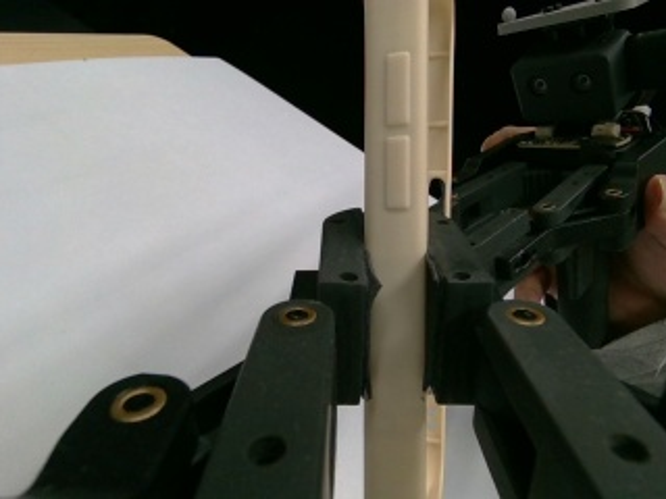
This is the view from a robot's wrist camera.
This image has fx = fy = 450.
So which is further, the surface at (26, 441) or the surface at (398, 117)? The surface at (26, 441)
Can you estimate how far the case @ (396, 208) is from the surface at (398, 117)? Around 0.018 m
how much further is the surface at (321, 167) than the surface at (371, 298) from the cam Around 0.382 m
depth of the surface at (152, 371) Around 0.233 m
Farther one, the surface at (423, 30) or the surface at (485, 208)? The surface at (485, 208)
distance camera the case @ (396, 208) Around 0.091 m
